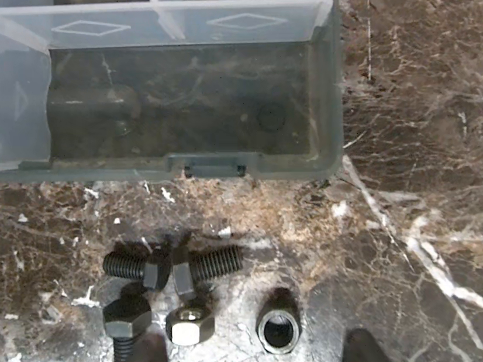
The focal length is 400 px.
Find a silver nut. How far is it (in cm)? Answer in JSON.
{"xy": [188, 320], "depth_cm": 18.7}
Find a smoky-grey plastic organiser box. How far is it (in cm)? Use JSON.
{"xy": [137, 91], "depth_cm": 21.5}
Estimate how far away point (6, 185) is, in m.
0.216
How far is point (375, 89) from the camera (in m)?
0.213
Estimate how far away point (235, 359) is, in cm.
20.6
